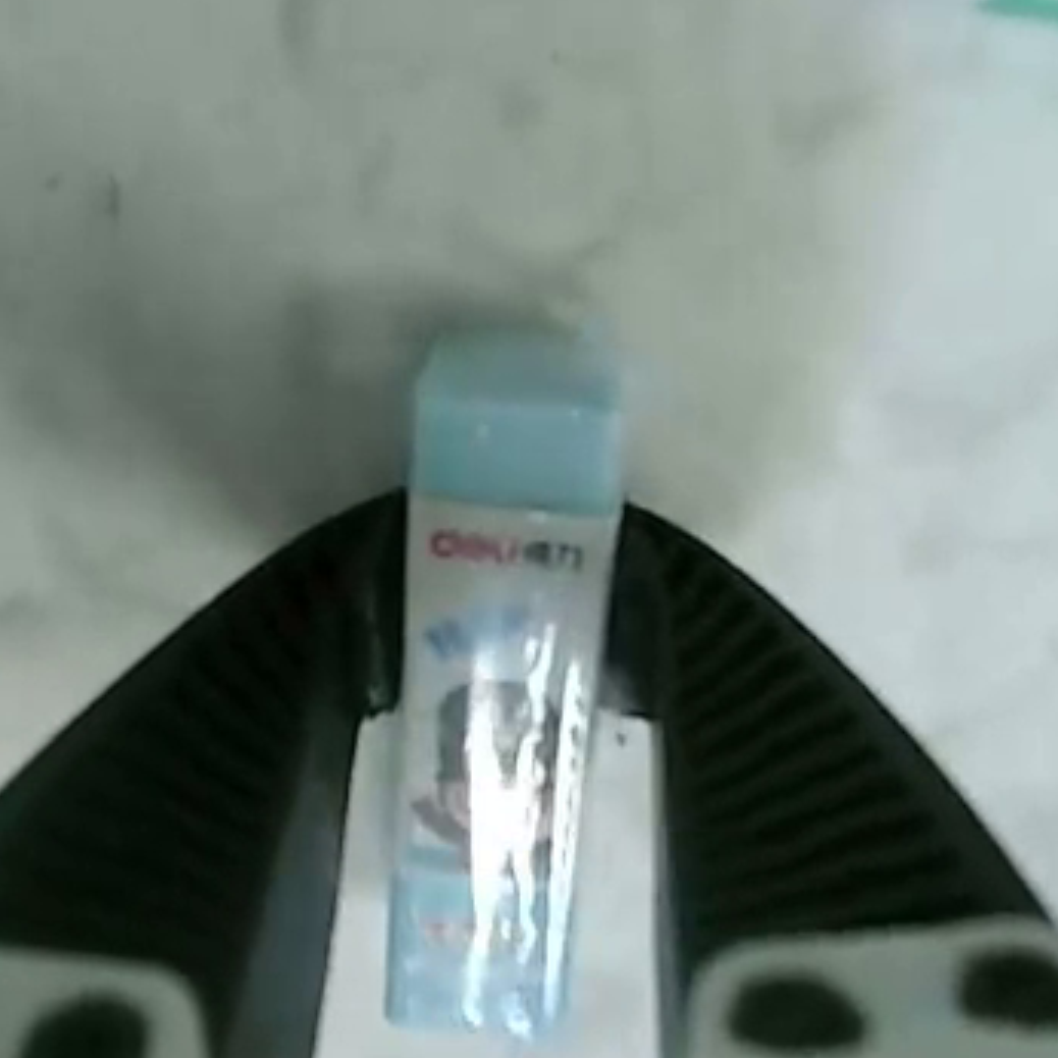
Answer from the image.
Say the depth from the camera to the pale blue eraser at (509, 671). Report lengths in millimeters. Looks like 119 mm.
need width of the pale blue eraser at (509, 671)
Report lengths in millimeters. About 17 mm across.
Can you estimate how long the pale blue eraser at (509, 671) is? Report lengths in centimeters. I make the pale blue eraser at (509, 671) about 6.5 cm.
